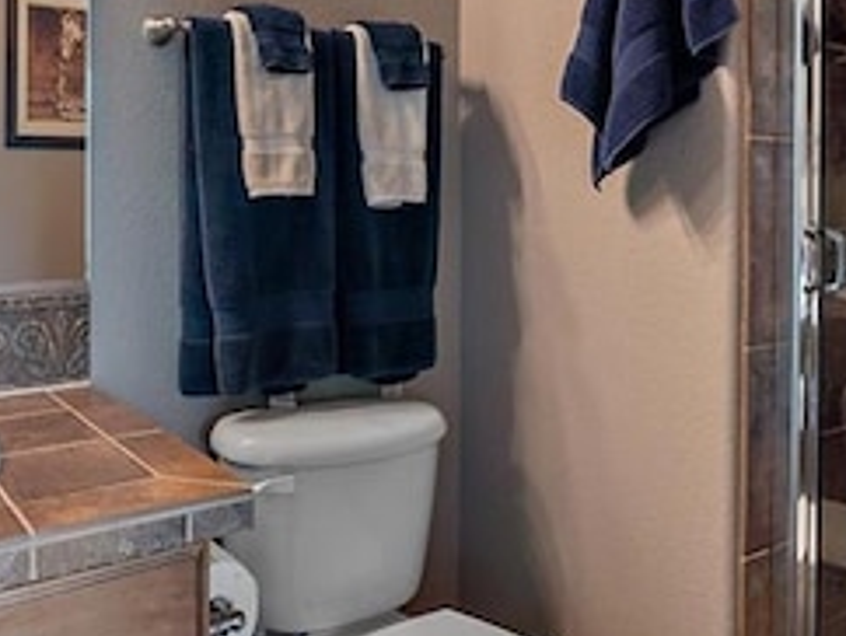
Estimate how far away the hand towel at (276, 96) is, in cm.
150.5
